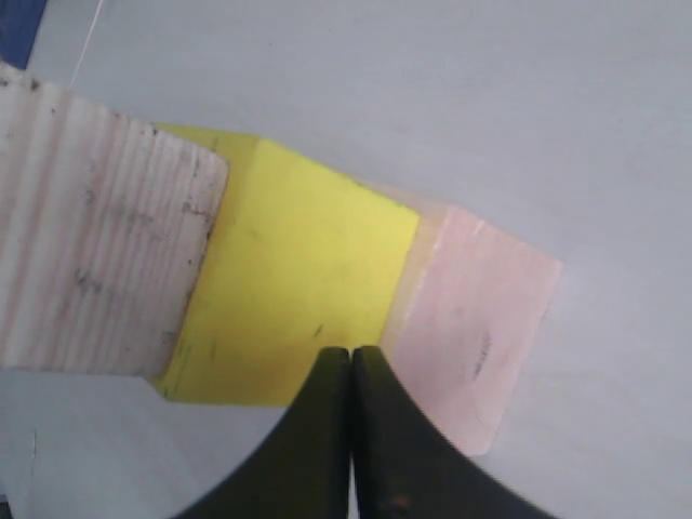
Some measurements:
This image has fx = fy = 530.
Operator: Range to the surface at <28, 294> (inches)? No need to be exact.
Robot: Roughly 4 inches
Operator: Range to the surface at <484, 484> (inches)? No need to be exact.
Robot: Roughly 3 inches
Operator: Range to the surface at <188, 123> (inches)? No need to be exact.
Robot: Roughly 18 inches
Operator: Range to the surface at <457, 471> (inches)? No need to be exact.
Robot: Roughly 3 inches
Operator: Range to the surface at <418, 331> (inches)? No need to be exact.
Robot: Roughly 6 inches
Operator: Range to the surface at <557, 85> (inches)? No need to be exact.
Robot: Roughly 9 inches
